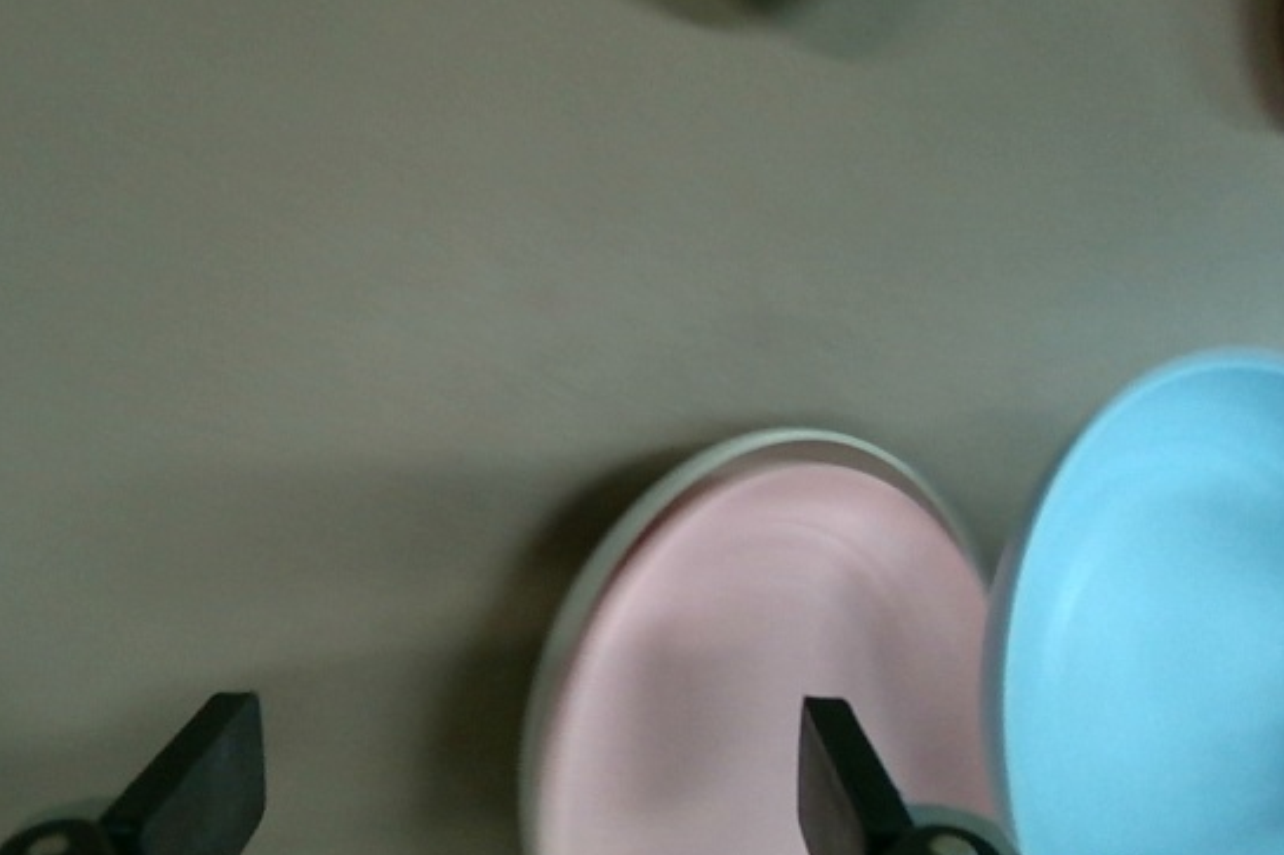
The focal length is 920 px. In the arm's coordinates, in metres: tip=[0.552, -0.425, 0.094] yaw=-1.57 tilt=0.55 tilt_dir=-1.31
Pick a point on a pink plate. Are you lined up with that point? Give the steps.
Pink plate: at (771, 726)
Where the gripper would land: (363, 651)
Gap right in the image ≈ 0.128 m
Gap up in the image ≈ -0.037 m
Image right, in the arm's axes = (cos(yaw), sin(yaw)) = (cos(-1.57), sin(-1.57)) = (0.001, -1.000)
Image up, in the arm's axes = (-sin(yaw), cos(yaw)) = (1.000, 0.001)
Move = gap right × image right + gap up × image up = 0.128 × (0.001, -1.000) + (-0.037) × (1.000, 0.001) = (-0.037, -0.128) m
Goal = tip + move = (0.552, -0.425) + (-0.037, -0.128) = (0.515, -0.553) m
Distance to move = √((-0.037)² + (-0.128)²) = 0.133 m
Lined up (within 0.02 m)? 0.133 ≥ 0.02, so no
